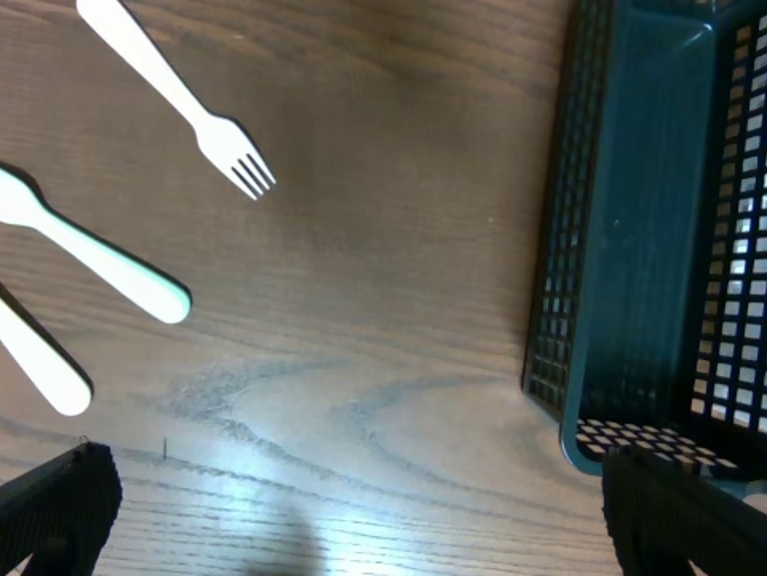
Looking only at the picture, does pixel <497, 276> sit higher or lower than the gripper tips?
Higher

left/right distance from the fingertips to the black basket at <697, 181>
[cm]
Right: 22.7 centimeters

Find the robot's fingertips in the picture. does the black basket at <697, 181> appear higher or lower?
Higher

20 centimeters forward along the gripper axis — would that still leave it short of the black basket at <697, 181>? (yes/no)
Yes

